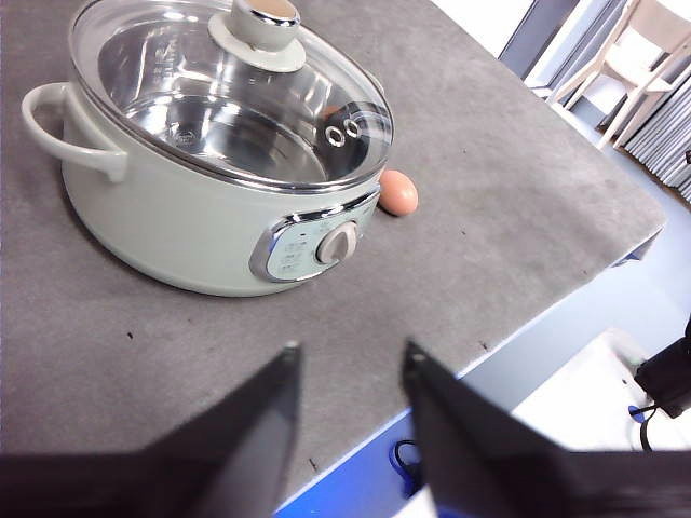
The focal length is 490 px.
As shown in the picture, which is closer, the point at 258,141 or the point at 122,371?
the point at 122,371

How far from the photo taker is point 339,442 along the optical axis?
0.366 meters

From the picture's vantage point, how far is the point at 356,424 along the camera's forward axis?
38.1 cm

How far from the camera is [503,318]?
0.528 meters

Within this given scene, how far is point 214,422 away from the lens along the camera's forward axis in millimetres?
88

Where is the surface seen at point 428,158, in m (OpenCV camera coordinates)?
(0.103, -0.141, 0.679)

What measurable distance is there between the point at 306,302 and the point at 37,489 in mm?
385

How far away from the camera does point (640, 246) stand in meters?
0.793

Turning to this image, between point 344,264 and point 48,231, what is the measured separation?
0.252 metres

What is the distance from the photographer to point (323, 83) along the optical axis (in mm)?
441

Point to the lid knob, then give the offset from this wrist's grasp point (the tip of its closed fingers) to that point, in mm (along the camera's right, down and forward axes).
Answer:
(256, 22), offset (-63, -182, 189)

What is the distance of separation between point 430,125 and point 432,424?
0.689m

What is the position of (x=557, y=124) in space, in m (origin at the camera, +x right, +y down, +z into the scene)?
(0.393, -0.260, 0.949)

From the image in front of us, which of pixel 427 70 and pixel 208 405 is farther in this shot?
pixel 427 70

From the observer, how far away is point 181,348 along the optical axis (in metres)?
0.364

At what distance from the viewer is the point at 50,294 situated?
35.2cm

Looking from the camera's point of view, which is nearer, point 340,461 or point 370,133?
point 340,461

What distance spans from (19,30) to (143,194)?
36.6cm
